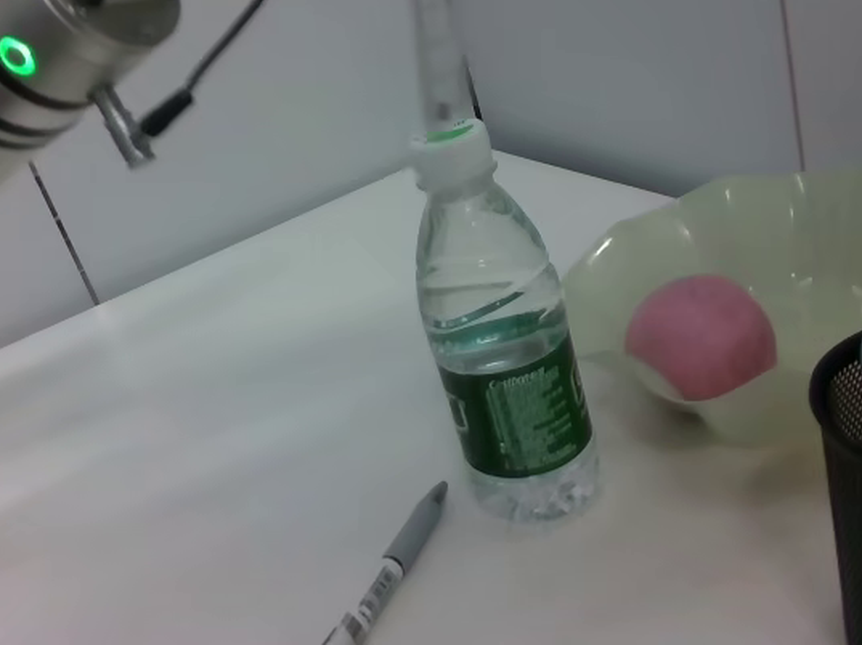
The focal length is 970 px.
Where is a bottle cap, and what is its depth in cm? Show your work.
Position in the image: (451, 156)
Endpoints: (415, 170), (490, 141)
Size in the image = √((490 − 415)² + (170 − 141)²) = 80 px
Physical size ≈ 3.1 cm
Depth = focal length × physical size ÷ size in the image = 970 × 3.1 ÷ 80 = 37.6 cm
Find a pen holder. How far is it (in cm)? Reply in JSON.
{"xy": [837, 384], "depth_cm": 31.0}
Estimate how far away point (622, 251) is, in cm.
53.9
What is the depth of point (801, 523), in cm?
38.9
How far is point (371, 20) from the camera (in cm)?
87.2
